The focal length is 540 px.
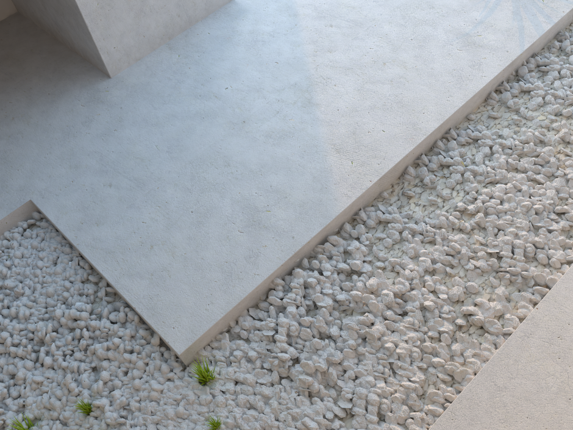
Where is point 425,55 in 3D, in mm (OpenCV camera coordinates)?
(723, -828, 2917)

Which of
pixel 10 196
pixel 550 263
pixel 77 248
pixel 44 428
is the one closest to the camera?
pixel 44 428

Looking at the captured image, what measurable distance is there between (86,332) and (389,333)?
48.1 inches

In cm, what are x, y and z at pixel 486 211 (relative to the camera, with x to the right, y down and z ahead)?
(87, -1, 237)

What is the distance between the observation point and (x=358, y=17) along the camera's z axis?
320 centimetres

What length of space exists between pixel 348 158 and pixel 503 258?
81cm

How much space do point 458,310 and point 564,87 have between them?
4.59 feet

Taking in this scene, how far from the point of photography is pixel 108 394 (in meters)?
2.01

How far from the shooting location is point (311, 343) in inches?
80.0

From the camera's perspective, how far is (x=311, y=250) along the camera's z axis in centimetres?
232

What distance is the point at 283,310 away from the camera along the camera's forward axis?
2.18 meters

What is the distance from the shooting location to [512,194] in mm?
2393

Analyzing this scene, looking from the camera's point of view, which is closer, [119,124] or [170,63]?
[119,124]

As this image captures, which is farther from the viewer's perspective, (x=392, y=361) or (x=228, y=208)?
(x=228, y=208)

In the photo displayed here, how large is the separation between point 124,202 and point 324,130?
3.33 feet

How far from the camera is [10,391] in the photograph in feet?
6.78

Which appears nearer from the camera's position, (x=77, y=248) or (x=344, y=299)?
(x=344, y=299)

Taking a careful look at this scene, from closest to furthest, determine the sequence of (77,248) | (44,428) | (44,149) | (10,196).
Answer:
(44,428) < (77,248) < (10,196) < (44,149)

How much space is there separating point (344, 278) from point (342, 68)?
1248 mm

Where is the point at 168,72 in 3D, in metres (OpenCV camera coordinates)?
(-0.66, -0.79, 3.09)

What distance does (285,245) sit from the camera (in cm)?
226

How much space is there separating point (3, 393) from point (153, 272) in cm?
74

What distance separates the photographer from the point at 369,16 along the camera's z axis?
10.5 feet
